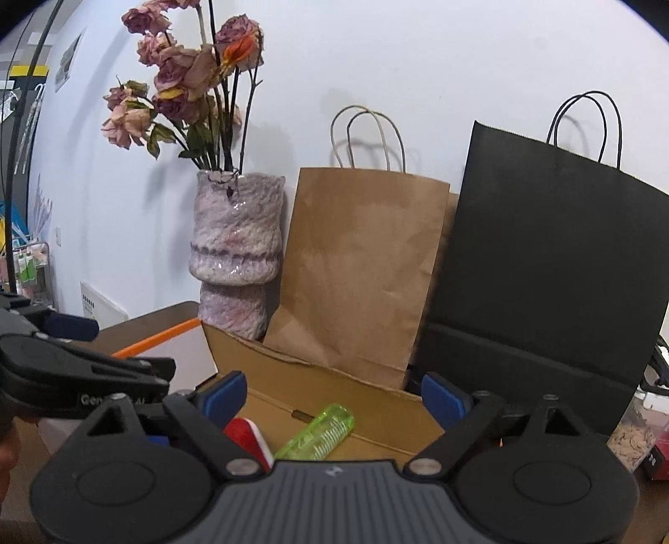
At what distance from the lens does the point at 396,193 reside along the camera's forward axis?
32.2 centimetres

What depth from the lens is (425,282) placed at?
32.5 cm

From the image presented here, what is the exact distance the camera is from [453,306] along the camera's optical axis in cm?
27.5

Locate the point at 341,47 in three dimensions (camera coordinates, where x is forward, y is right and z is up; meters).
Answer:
(0.349, 0.008, 0.380)

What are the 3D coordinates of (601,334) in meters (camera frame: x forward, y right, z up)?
(0.212, 0.251, -0.030)

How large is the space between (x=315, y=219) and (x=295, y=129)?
0.529 feet

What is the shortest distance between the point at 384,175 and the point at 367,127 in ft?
0.341

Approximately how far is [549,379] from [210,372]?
0.363 meters

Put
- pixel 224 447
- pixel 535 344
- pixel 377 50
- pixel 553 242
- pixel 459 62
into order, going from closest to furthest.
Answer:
pixel 224 447
pixel 553 242
pixel 535 344
pixel 459 62
pixel 377 50

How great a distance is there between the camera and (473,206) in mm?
251

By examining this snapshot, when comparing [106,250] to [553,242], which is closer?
[553,242]

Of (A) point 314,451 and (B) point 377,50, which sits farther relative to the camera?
(B) point 377,50

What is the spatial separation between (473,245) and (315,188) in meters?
0.218

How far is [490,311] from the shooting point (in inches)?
10.30

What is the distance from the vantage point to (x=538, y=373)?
0.814 feet

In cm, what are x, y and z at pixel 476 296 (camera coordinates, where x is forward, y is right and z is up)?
(26.5, 12.8, 0.6)

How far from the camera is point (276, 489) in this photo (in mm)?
49

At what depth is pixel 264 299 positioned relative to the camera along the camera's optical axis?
450 mm

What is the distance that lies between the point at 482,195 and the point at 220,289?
1.104ft

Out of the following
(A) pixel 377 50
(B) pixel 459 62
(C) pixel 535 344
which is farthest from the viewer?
(A) pixel 377 50

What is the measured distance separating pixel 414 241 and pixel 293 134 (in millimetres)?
257

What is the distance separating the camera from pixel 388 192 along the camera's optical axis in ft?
1.071

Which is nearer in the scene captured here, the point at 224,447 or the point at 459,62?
the point at 224,447
